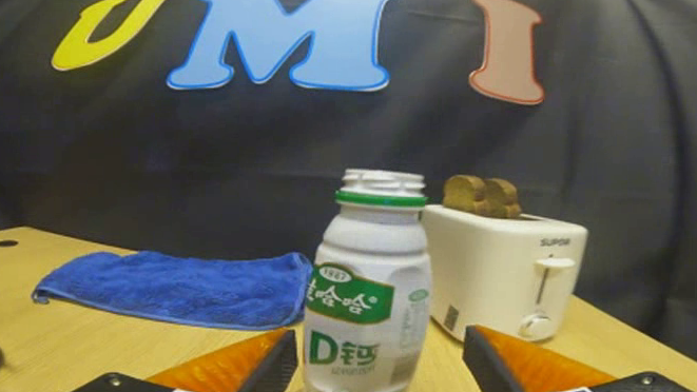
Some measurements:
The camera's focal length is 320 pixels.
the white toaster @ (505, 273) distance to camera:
24.5 centimeters
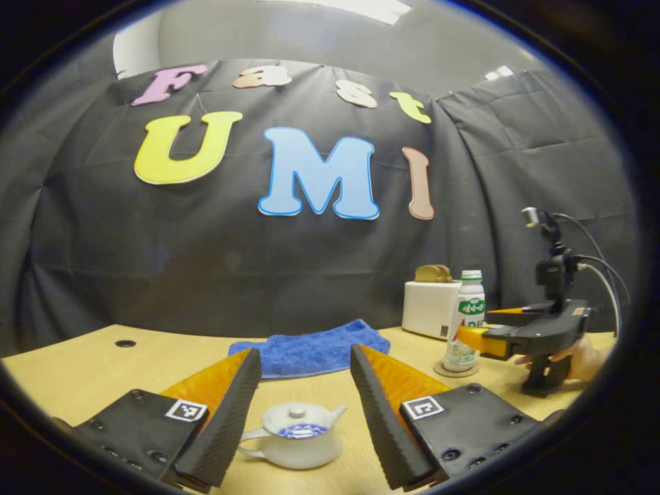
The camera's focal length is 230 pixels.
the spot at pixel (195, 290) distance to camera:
50.9 centimeters
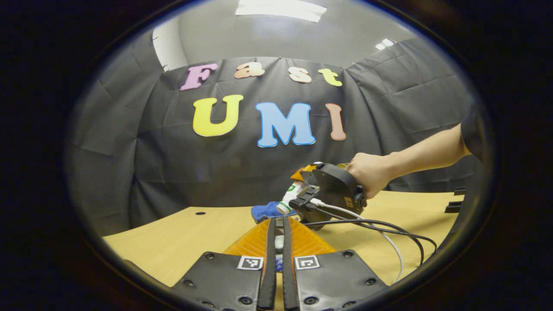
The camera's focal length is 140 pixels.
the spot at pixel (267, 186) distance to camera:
79.4 centimeters
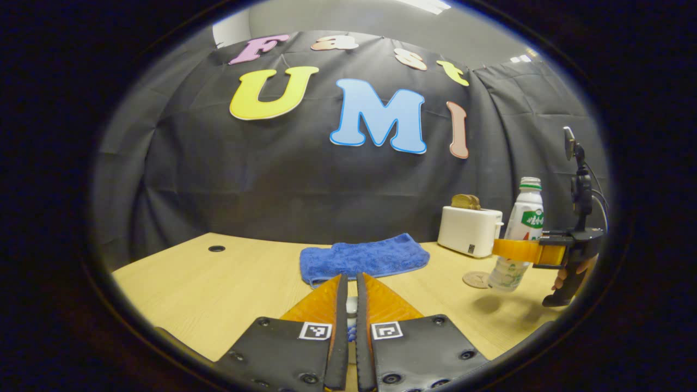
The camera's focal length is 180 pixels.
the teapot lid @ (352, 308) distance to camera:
8.7 centimeters
